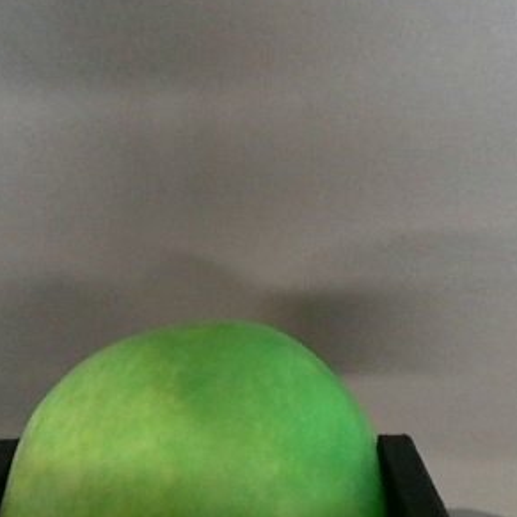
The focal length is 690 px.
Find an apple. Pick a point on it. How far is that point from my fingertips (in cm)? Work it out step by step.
Where the fingertips would meet: at (203, 457), depth: about 16.4 cm
Apple: at (196, 487), depth: about 11.3 cm
Forward = object depth - fingertip depth = 11.3 - 16.4 = -5.1 cm
Right of the fingertips: about 0.2 cm
Down from the fingertips: about -1.3 cm
Straight-line distance = sqrt(forward^2 + right^2 + down^2) = sqrt((-5.1)^2 + 0.2^2 + (-1.3)^2) = 5.3 cm
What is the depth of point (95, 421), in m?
0.123
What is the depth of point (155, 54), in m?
0.180
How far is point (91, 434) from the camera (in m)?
0.122
